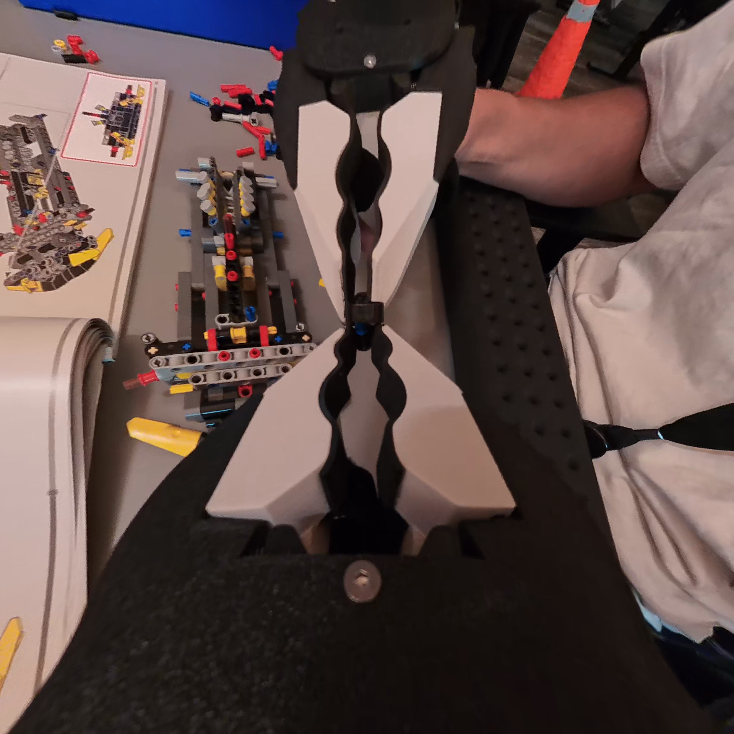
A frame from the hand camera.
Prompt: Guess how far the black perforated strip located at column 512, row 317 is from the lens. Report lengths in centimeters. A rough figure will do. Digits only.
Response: 25

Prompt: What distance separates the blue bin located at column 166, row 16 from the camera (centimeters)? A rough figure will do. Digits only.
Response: 30

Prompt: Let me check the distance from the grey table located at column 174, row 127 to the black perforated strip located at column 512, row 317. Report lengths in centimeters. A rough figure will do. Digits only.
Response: 33

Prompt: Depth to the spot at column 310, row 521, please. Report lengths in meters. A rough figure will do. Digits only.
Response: 0.07

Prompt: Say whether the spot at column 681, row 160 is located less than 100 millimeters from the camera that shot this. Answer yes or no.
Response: No.

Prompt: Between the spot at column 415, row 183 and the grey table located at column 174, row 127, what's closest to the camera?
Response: spot at column 415, row 183

